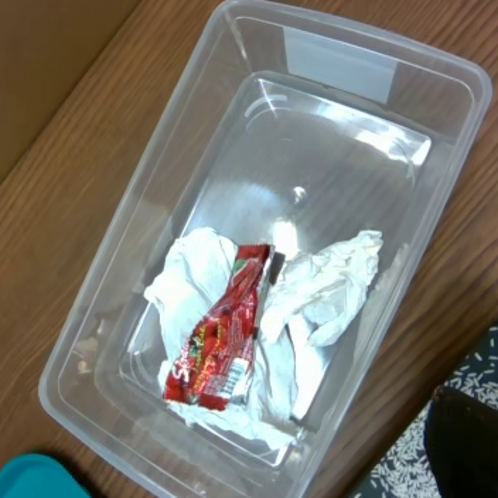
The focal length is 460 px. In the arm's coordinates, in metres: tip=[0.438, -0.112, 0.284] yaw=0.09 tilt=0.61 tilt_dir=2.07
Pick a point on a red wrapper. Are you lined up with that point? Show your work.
Red wrapper: at (222, 336)
Going straight down, the gripper lands at: (297, 328)
Error right in the picture ≈ -0.054 m
Error up in the picture ≈ -0.005 m
Picture right, in the arm's axes = (cos(yaw), sin(yaw)) = (cos(0.09), sin(0.09)) = (0.996, 0.090)
Picture up, in the arm's axes = (-sin(yaw), cos(yaw)) = (-0.090, 0.996)
Move = error right × picture right + error up × picture up = -0.054 × (0.996, 0.090) + (-0.005) × (-0.090, 0.996) = (-0.053, -0.010) m
Goal = tip + move = (0.438, -0.112) + (-0.053, -0.010) = (0.385, -0.122) m
Distance to move = √((-0.053)² + (-0.010)²) = 0.054 m
Lined up (within 0.02 m)? 0.054 ≥ 0.02, so no
